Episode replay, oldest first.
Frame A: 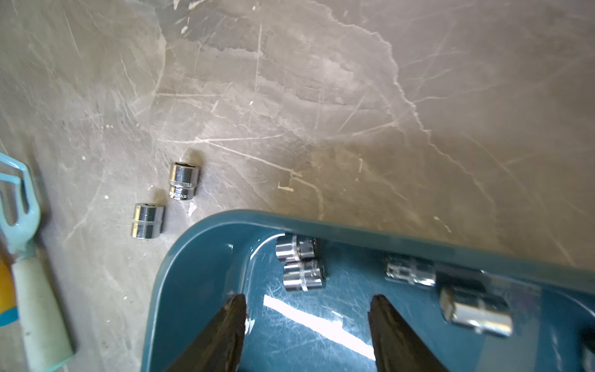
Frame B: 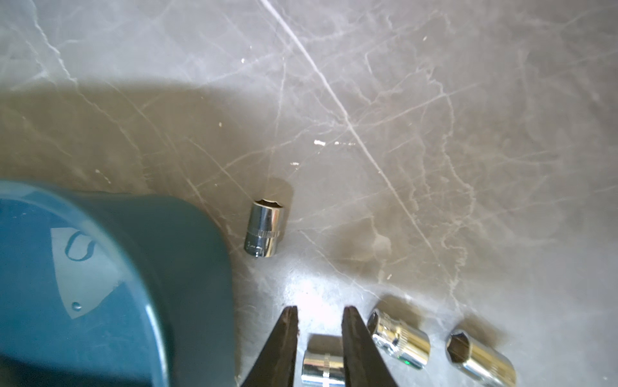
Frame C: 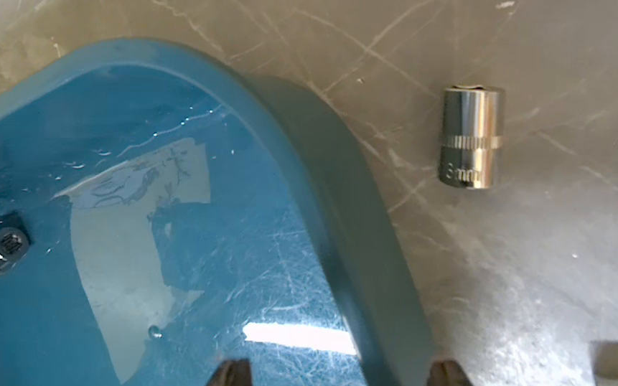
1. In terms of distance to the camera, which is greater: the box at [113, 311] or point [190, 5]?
box at [113, 311]
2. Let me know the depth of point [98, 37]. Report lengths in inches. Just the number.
7.5
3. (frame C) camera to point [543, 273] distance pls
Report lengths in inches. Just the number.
5.8
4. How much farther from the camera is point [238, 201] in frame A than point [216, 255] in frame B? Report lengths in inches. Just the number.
2.0
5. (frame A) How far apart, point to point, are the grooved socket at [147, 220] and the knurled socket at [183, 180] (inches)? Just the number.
1.8
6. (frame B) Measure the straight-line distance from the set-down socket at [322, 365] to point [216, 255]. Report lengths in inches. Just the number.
3.3
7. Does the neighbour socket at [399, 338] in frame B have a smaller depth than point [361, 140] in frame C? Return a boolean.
True
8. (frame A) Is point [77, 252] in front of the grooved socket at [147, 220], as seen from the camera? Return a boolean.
False
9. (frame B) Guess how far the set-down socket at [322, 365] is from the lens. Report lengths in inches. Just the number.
4.9
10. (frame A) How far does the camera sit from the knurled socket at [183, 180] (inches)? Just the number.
6.3
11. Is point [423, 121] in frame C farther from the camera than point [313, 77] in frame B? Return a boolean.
True
